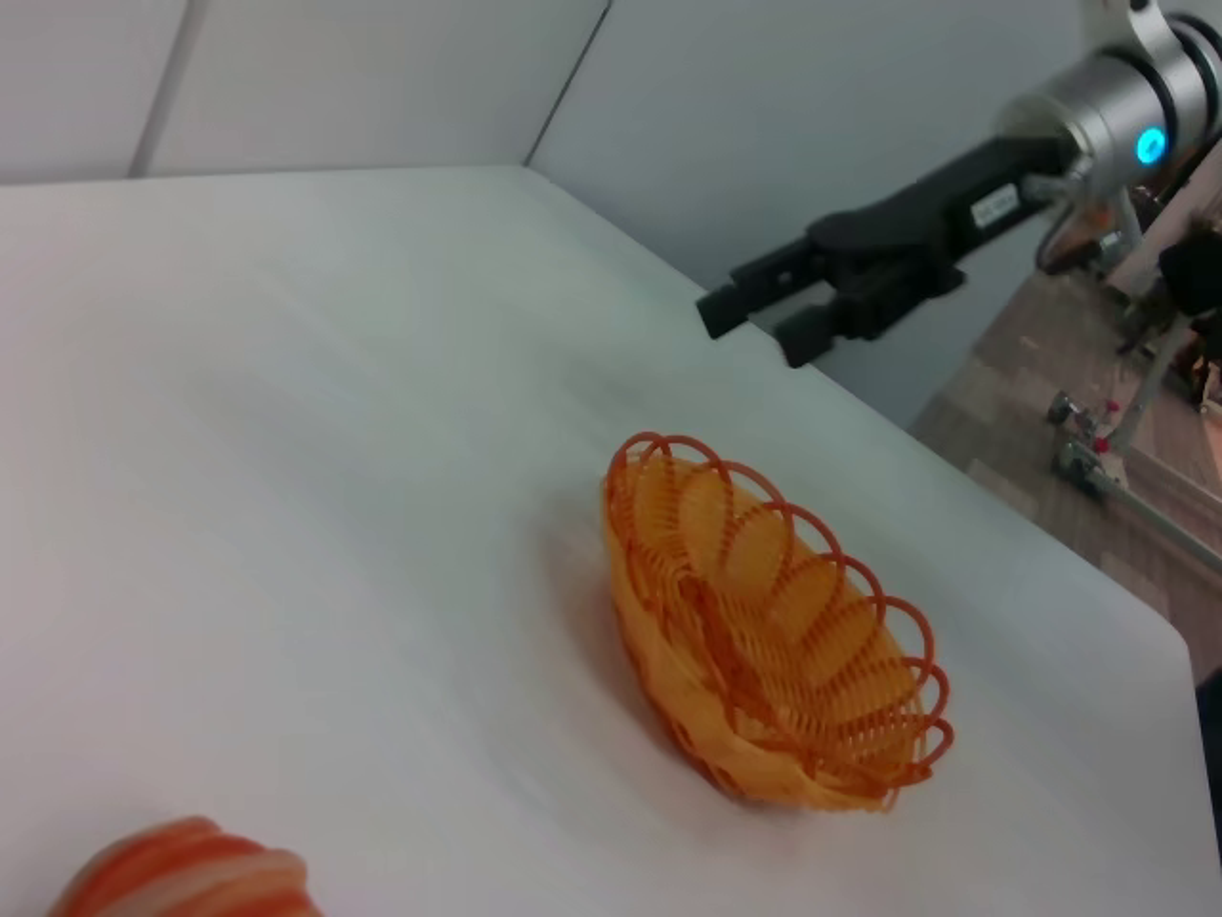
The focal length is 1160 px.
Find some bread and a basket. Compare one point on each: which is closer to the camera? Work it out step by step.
Bread: pixel (182, 870), depth ≈ 22.2 cm
Basket: pixel (774, 652), depth ≈ 46.3 cm
Comparison: 22.2 < 46.3
Closer: bread
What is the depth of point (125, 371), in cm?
43.2
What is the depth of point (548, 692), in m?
0.405
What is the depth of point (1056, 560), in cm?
78.8
